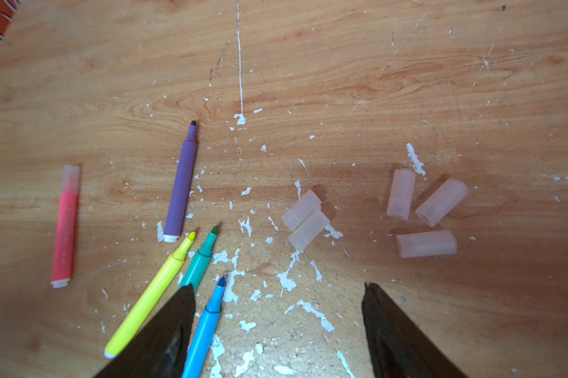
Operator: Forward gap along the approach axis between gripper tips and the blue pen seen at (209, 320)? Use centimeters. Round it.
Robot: I'd say 6 centimeters.
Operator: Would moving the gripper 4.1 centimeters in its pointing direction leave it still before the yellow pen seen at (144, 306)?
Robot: Yes.
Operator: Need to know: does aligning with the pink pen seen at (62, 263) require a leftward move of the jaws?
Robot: Yes.
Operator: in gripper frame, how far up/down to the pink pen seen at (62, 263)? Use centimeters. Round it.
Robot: The gripper's vertical error to the pink pen seen at (62, 263), expressed in its own frame, is 12 centimeters down.
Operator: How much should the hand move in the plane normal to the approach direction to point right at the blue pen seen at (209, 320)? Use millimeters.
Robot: The alignment correction needed for the blue pen seen at (209, 320) in the end effector's frame is 61 millimeters to the left and 110 millimeters down.
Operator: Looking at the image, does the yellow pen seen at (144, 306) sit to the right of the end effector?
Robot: No.
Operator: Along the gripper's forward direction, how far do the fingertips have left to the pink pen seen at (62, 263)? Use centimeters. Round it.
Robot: 12 centimeters along the approach axis.
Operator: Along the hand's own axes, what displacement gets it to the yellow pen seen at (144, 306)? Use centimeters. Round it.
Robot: Shift 13 centimeters to the left, 12 centimeters down and 8 centimeters forward.
